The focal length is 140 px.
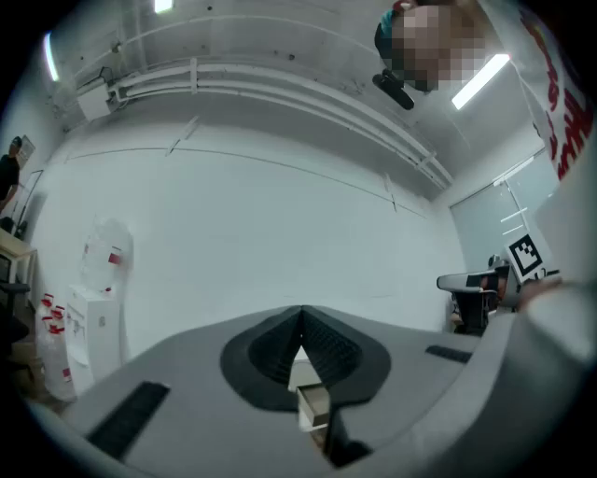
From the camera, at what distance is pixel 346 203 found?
3.610 ft

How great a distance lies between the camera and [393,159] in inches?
67.72

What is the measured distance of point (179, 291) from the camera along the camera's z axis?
57.8 cm

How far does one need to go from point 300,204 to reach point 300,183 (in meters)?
0.192

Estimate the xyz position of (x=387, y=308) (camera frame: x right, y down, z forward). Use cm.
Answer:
(68.7, 53.9, 91.3)

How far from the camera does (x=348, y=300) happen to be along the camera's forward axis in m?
0.848

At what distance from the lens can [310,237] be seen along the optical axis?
0.903 m

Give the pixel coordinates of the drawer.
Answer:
[315,404]

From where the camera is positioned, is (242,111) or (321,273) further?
(242,111)

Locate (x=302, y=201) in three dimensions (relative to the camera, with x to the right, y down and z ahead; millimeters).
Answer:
(31, -265, 973)

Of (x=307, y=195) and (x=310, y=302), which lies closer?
(x=310, y=302)

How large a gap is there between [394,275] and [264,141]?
1.604 meters

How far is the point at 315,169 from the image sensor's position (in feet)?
3.664

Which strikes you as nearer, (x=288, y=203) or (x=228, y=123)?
(x=288, y=203)

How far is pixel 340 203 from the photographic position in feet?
3.525

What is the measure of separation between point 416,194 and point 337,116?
1601 mm

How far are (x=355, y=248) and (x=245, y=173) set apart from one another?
3.152ft

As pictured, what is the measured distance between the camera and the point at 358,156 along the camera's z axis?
145.0cm
